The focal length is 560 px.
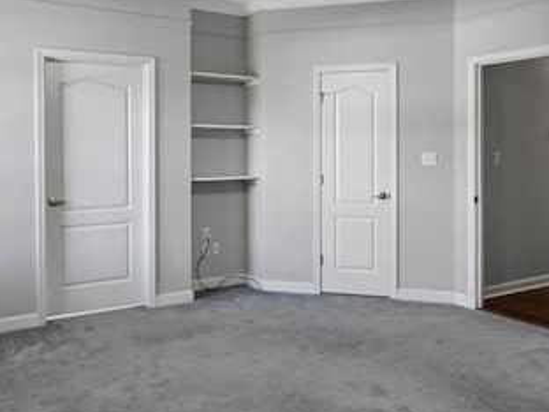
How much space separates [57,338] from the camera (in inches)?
150

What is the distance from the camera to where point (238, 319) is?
433cm

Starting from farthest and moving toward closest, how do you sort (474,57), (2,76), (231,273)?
(231,273) → (474,57) → (2,76)

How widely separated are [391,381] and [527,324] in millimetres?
1615

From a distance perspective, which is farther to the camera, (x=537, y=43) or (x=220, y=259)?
(x=220, y=259)

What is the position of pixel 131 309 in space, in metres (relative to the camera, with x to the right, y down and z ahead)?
(-1.16, 0.81, 4.51)

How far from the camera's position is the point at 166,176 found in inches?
179

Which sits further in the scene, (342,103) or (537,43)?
(342,103)

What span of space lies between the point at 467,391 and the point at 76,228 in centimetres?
288

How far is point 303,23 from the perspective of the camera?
15.9ft

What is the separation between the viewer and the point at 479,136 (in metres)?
4.57

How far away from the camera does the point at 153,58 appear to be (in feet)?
14.4

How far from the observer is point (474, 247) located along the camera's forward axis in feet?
15.4

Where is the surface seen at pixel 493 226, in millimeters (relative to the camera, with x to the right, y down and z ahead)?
(1939, 159, 5163)

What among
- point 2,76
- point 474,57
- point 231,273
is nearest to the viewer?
point 2,76

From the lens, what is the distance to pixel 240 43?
17.0 ft

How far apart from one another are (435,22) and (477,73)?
0.57 meters

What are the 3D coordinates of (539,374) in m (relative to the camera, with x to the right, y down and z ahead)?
(1.50, 0.94, 3.40)

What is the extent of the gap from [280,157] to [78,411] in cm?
284

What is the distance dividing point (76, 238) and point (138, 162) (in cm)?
76

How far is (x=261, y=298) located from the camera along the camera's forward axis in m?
4.92

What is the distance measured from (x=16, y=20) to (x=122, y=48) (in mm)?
803

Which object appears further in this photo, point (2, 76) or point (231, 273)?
point (231, 273)
